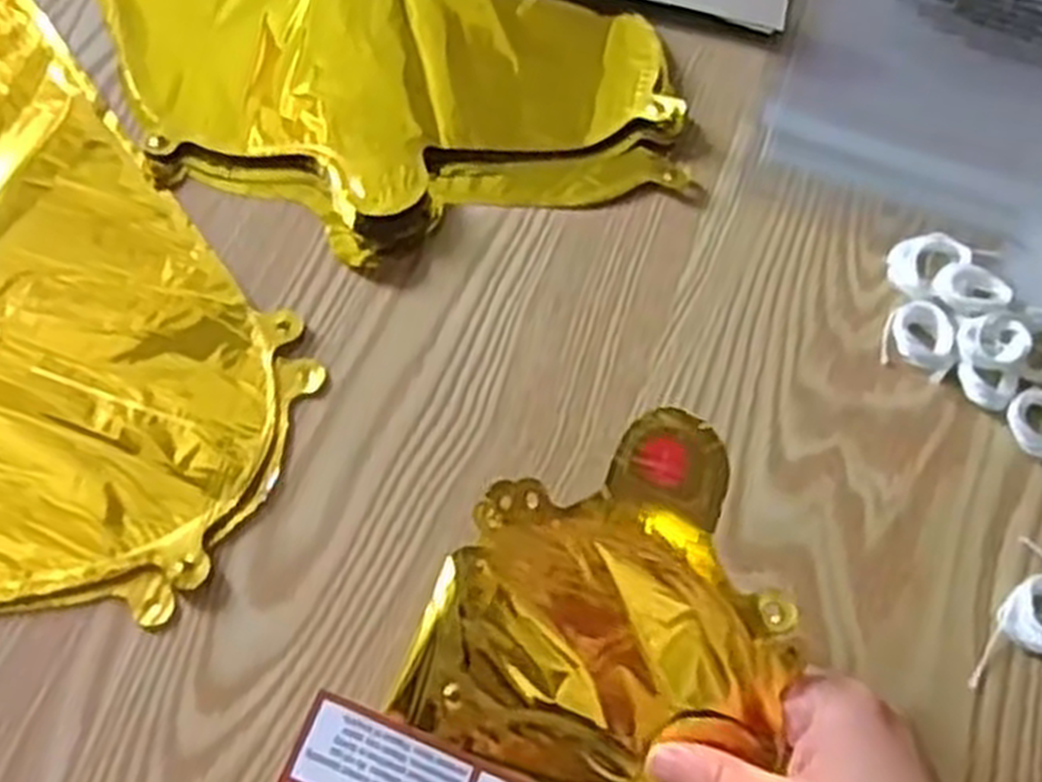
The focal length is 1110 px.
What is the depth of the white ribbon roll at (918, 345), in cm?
46.2
